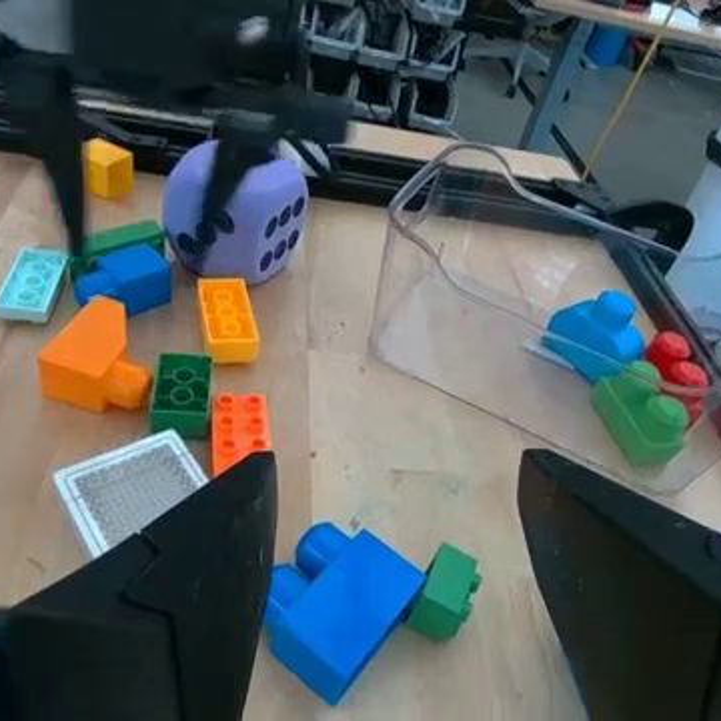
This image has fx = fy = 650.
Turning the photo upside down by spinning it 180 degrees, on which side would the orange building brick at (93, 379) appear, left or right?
right

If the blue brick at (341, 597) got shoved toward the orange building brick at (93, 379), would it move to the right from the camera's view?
no

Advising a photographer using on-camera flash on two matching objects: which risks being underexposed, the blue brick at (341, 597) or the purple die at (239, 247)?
the purple die

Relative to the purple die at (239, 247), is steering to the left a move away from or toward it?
toward

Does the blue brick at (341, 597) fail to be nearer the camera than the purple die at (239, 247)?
no

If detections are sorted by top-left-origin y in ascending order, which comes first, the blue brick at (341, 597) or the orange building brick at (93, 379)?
the orange building brick

